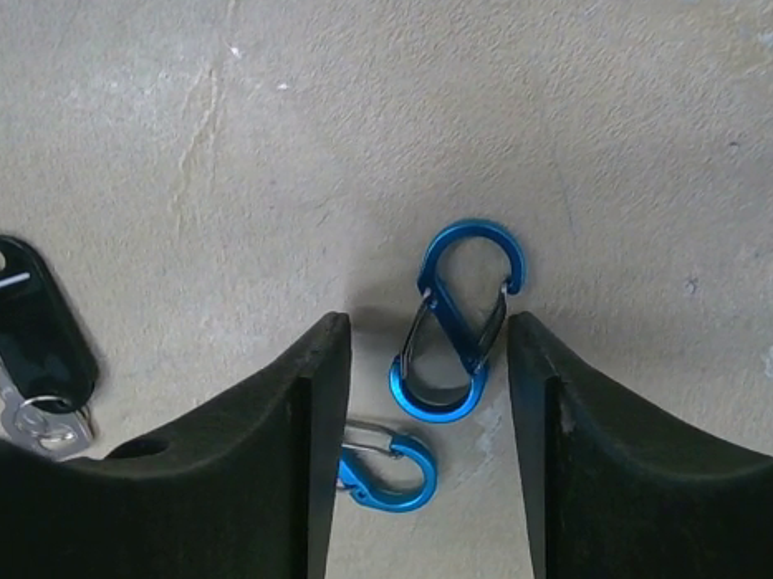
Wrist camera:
If a cursor that belongs on the black tag at (x=27, y=316) sat on the blue clip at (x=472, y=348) instead, which way would it be off, left or right?
[A] right
[B] left
Answer: [A]
Starting above the blue clip, does the gripper need to move left in the image to reach the black tag at (x=27, y=316)?
[A] yes
[B] no
Answer: [A]
